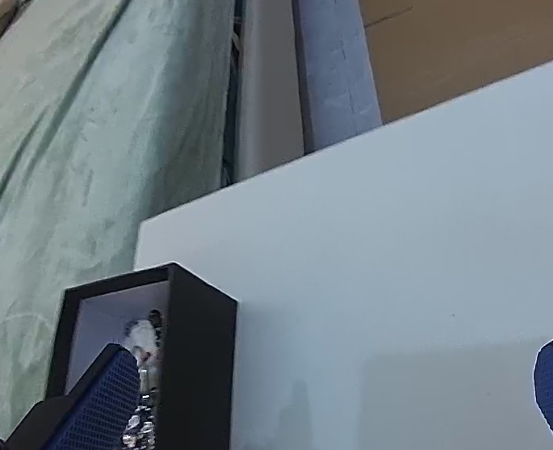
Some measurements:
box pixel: (197, 385)
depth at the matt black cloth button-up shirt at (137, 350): not in view
